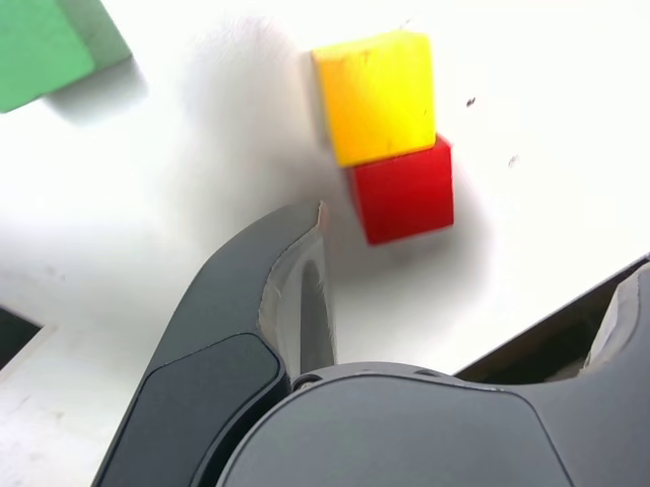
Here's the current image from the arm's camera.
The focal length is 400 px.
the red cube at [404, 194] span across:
4.0 cm.
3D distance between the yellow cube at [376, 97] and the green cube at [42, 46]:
10.9 cm.
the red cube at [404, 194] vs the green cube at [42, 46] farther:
The red cube.
